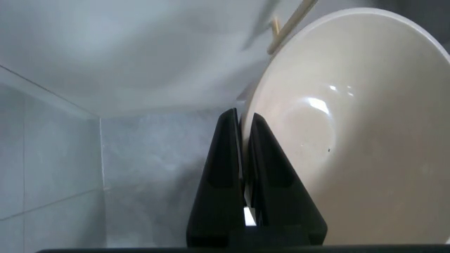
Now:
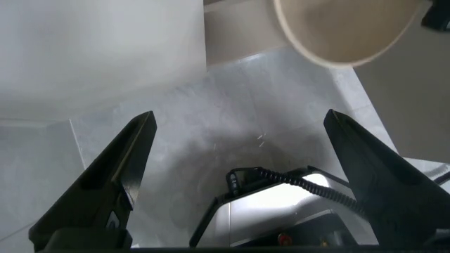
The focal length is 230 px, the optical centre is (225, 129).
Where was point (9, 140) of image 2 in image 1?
[64, 125]
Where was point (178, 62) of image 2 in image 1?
[218, 94]
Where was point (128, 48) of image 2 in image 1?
[201, 78]
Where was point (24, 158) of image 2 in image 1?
[69, 142]
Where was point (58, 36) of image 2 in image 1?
[175, 63]
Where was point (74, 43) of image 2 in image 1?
[178, 68]
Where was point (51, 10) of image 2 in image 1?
[190, 51]
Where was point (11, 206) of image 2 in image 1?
[55, 180]
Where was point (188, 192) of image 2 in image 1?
[188, 203]
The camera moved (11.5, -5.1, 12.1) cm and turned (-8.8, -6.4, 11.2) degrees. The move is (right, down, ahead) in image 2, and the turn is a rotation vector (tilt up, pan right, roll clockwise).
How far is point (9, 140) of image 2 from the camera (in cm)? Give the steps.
Match in image 1: (64, 125)
Lens distortion: small
Corrected for the turn = (64, 125) rotated by (8.8, 6.4, -11.2) degrees = (98, 118)
Parallax in x = 98 - 9 = 89 px
Pixels from centre = 98 - 225 = -127 px
Depth = (focal length * move right - pixels from centre * move ahead) / parallax = (230 * 11.5 - (-127) * 12.1) / 89 = (2645 - (-1536.7)) / 89 = 4181.7 / 89 = 47.0 cm
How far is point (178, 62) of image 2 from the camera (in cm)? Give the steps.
Match in image 1: (218, 94)
Lens distortion: small
Corrected for the turn = (218, 94) rotated by (8.8, 6.4, -11.2) degrees = (233, 56)
Parallax in x = 233 - 178 = 55 px
Pixels from centre = 233 - 225 = 8 px
Depth = (focal length * move right - pixels from centre * move ahead) / parallax = (230 * 11.5 - 8 * 12.1) / 55 = (2645 - 96.8) / 55 = 2548.2 / 55 = 46.3 cm
